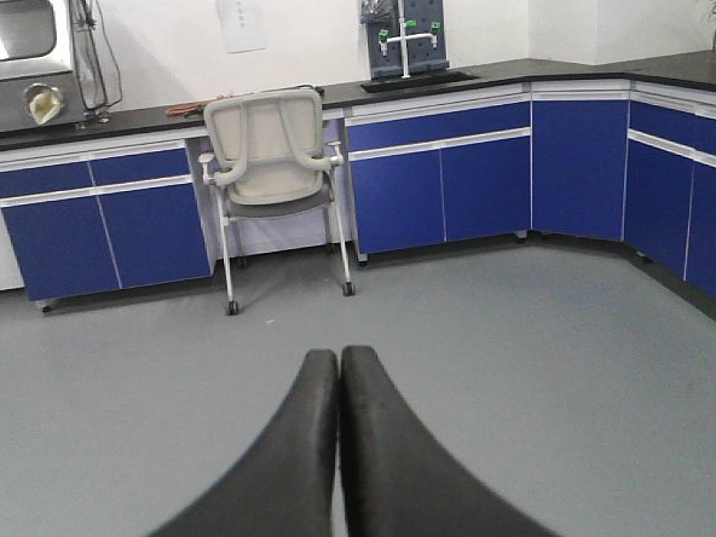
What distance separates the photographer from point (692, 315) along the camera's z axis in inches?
80.59

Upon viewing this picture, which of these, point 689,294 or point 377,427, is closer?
point 377,427

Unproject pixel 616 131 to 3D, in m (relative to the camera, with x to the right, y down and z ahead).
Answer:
(0.992, -0.531, 2.327)

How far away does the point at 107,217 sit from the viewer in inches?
95.57

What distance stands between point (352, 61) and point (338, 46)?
0.338 ft

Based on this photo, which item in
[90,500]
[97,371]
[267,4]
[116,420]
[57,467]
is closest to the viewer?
[90,500]

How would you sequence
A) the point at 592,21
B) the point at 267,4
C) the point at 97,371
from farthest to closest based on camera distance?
1. the point at 267,4
2. the point at 592,21
3. the point at 97,371

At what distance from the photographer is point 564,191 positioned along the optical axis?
100.67 inches

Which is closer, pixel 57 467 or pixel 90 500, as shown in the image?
pixel 90 500

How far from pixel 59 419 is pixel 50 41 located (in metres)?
1.52

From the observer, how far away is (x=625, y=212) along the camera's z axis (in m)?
2.42

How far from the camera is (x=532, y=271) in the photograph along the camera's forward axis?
248.1 cm

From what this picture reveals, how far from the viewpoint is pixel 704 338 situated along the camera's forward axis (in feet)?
6.29

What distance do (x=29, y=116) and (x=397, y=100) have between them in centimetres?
149.3

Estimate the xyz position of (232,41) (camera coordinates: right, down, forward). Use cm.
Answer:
(-61.6, -111.7, 287.9)

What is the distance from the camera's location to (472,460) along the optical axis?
4.985 ft

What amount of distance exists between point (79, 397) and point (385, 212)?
1.38 metres

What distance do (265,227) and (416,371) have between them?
1.31 m

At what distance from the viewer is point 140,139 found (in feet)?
7.66

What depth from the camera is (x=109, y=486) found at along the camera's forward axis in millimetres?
1552

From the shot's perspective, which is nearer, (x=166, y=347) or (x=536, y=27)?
(x=166, y=347)

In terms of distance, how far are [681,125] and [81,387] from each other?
7.072ft

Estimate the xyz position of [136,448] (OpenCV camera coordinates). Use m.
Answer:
(-0.619, 0.500, 1.685)
